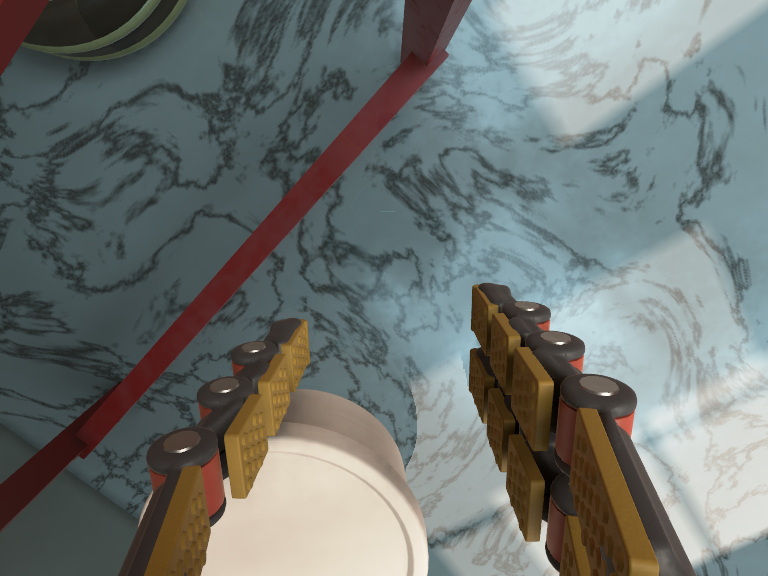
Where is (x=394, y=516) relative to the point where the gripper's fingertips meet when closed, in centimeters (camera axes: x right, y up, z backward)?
(0.2, -5.0, 1.0)

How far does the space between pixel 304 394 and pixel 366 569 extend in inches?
2.56

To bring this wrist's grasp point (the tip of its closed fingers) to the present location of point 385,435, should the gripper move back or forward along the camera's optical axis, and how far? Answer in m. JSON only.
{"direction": "forward", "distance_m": 0.022}

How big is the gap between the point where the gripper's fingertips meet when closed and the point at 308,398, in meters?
0.039

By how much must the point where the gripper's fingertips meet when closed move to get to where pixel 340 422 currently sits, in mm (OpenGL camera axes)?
(-17, -23, -5)

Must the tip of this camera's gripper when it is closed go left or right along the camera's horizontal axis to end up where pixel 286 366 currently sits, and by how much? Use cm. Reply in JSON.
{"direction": "left", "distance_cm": 3.3}

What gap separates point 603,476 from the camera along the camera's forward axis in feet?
0.244

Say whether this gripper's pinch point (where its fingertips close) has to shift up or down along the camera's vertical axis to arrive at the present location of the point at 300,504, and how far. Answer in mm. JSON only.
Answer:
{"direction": "down", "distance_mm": 46}

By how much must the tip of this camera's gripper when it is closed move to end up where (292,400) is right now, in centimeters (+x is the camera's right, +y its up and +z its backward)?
(-3.7, -1.7, -1.4)

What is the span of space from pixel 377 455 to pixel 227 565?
67mm

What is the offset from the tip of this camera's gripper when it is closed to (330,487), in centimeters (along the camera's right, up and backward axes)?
(-1.9, -3.9, 1.2)

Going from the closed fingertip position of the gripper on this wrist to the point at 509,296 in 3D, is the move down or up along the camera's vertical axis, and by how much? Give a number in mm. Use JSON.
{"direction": "up", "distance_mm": 23}

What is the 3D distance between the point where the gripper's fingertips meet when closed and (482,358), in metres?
0.036

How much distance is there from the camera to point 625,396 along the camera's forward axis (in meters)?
0.096

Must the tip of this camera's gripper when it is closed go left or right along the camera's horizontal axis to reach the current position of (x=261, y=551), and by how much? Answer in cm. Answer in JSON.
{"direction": "left", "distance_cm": 4.4}

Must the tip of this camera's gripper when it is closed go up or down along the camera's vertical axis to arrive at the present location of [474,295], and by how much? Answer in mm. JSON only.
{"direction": "up", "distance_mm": 23}

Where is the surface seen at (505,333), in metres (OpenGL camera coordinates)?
(0.034, -0.013, -0.132)

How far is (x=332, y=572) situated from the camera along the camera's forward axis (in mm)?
165

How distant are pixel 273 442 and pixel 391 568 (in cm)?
6.3

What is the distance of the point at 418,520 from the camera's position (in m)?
0.156
